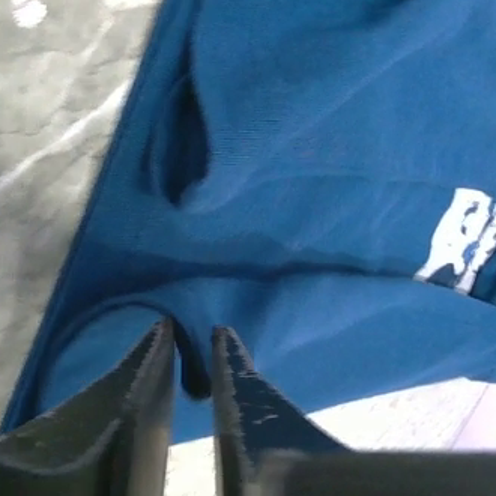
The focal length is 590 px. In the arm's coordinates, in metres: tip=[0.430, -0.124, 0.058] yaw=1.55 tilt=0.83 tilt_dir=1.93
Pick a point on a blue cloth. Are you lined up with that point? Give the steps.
Blue cloth: at (409, 83)
Where the gripper would land if it went straight down: (96, 269)
Gap right in the picture ≈ 0.153 m
Gap up in the picture ≈ 0.025 m
Picture right, in the arm's axes = (cos(yaw), sin(yaw)) = (cos(1.55), sin(1.55)) = (0.021, 1.000)
Picture up, in the arm's axes = (-sin(yaw), cos(yaw)) = (-1.000, 0.021)
Move = gap right * picture right + gap up * picture up = 0.153 * (0.021, 1.000) + 0.025 * (-1.000, 0.021) = (-0.022, 0.154) m
Goal = tip + move = (0.430, -0.124) + (-0.022, 0.154) = (0.408, 0.030) m
Length of the move = sqrt((-0.022)^2 + 0.154^2) = 0.156 m
Lined up (within 0.02 m)? 0.156 >= 0.02, so no
